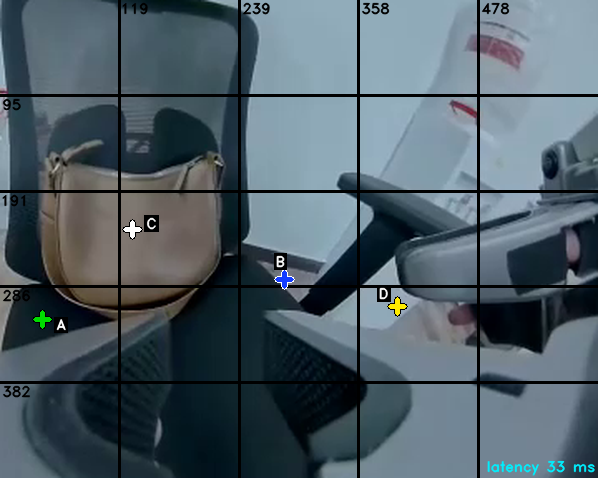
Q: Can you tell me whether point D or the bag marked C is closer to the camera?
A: the bag marked C
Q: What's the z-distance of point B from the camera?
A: about 44.3in
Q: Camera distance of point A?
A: about 9.6in
